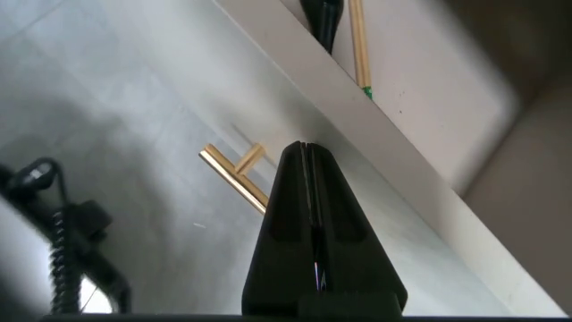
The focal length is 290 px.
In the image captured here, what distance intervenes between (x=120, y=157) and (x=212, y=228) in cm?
24.8

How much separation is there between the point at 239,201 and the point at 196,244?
0.438ft

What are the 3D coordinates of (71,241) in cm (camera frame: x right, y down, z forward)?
(-26.0, 9.9, 35.2)

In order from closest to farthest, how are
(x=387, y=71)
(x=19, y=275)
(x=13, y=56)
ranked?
1. (x=387, y=71)
2. (x=19, y=275)
3. (x=13, y=56)

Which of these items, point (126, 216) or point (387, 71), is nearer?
point (387, 71)

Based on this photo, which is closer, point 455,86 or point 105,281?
point 455,86

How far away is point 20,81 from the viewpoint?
22.80 inches

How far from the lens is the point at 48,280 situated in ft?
1.15

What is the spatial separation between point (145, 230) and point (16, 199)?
11.24 inches

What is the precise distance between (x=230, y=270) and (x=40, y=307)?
35.9cm

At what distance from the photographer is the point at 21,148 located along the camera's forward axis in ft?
1.90

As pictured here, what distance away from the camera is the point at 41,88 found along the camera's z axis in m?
0.59

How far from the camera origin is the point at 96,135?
0.61 m

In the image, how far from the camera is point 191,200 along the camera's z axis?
0.64 m

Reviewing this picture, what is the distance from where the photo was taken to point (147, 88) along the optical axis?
2.035 feet

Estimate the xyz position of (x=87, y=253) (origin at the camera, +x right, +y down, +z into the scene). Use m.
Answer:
(-0.260, 0.123, 0.380)

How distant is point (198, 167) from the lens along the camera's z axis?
0.64m
